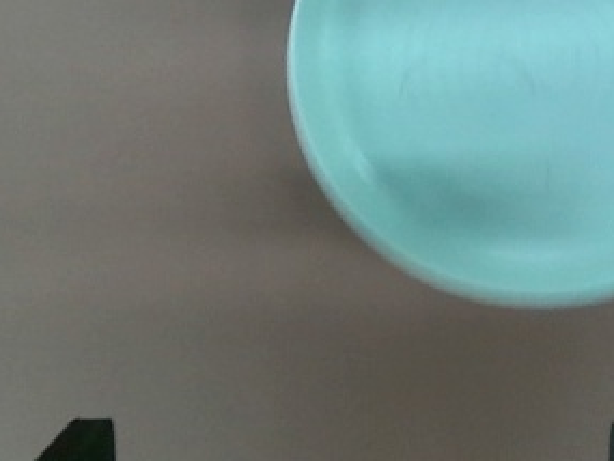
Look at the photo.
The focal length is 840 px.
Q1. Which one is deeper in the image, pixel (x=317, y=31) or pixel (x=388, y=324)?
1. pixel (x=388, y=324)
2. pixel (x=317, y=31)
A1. 1.

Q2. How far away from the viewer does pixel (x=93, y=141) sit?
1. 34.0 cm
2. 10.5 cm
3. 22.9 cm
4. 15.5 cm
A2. 1.

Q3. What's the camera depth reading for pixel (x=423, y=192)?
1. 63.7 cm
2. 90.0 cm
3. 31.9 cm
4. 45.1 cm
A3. 3.

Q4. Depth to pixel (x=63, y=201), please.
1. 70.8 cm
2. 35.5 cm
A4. 2.

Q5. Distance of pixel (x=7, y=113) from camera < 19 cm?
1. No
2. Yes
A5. 1.

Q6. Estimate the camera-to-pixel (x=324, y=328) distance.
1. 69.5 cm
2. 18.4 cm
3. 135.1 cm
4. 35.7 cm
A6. 4.

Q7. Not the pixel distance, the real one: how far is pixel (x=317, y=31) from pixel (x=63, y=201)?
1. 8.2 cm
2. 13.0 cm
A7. 2.

